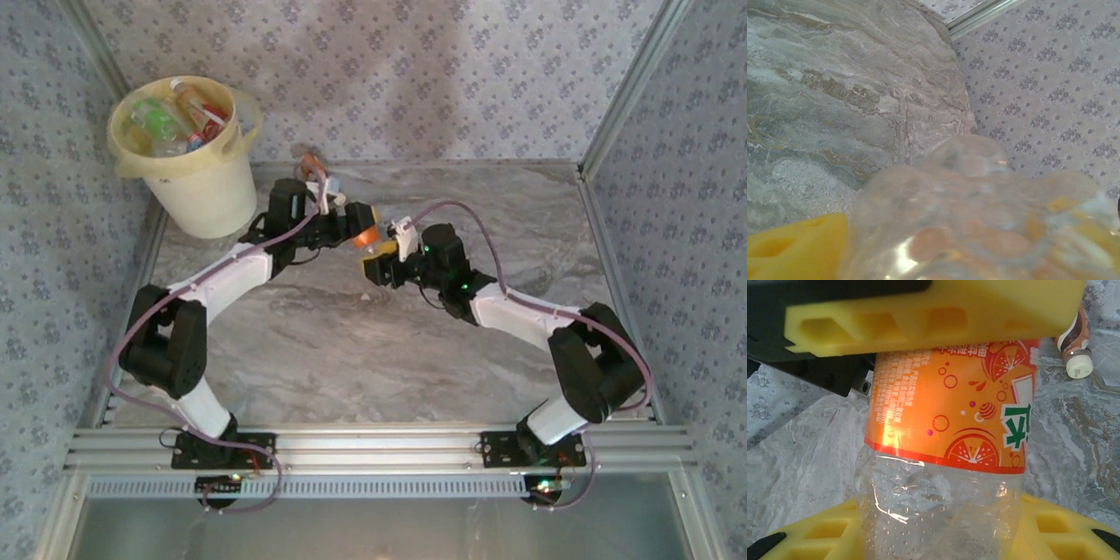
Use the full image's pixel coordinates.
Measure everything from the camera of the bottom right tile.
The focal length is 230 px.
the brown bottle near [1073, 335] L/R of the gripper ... right
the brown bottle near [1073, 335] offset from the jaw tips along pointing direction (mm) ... 290
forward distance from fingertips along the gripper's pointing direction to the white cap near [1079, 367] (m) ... 0.248
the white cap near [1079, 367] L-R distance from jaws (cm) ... right 20.4
